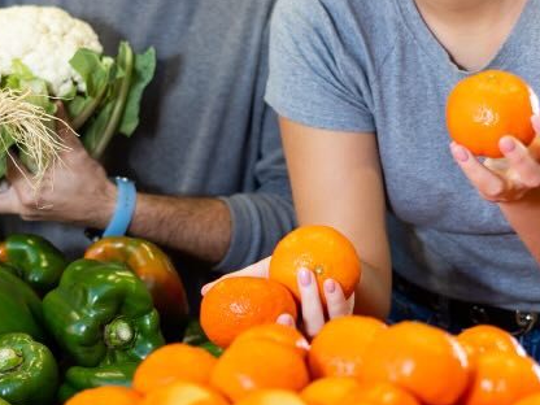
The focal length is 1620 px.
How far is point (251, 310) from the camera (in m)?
1.70
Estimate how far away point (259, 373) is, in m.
1.46
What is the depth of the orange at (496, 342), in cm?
150.9
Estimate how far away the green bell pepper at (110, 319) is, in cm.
201.4
